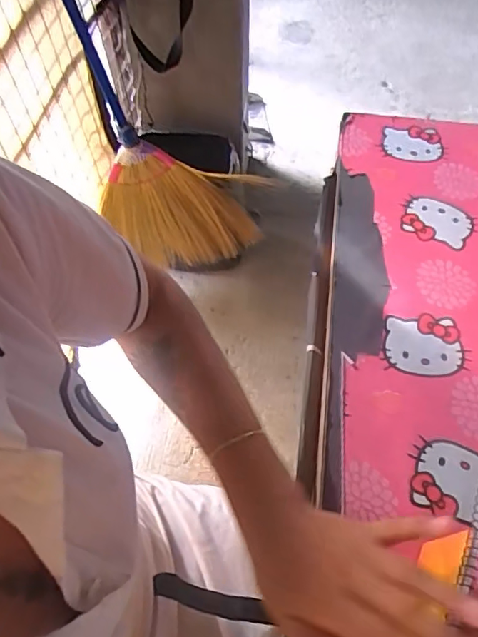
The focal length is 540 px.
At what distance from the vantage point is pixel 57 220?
0.326m

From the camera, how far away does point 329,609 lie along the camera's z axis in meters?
0.323

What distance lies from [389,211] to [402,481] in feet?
1.079

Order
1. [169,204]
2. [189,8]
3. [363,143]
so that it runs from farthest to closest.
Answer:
1. [169,204]
2. [189,8]
3. [363,143]

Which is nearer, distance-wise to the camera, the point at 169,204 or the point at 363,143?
the point at 363,143

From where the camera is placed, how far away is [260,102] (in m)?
2.328

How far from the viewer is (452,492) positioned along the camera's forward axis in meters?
0.447

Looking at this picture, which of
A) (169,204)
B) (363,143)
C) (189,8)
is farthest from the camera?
(169,204)

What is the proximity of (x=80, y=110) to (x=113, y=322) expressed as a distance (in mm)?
1062

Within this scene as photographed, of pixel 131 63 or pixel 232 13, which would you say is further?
pixel 131 63

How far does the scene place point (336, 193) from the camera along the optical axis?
0.663 metres

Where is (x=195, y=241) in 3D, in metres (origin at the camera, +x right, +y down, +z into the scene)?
(-0.123, -0.223, 1.608)

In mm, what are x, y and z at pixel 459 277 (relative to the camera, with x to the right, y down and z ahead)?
(244, -44, 585)

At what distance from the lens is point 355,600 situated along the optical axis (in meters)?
0.320

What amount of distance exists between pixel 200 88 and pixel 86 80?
39.6 cm

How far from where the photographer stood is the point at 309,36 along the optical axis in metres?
2.640

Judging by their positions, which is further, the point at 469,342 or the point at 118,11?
the point at 118,11

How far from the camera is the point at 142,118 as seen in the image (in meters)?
1.666

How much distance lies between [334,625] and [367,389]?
23.3 centimetres

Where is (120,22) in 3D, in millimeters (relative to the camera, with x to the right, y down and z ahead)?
(-300, -755, 1448)

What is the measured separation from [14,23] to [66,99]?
0.219 m

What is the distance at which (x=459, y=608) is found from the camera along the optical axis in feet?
0.984

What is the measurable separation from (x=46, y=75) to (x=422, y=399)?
989mm
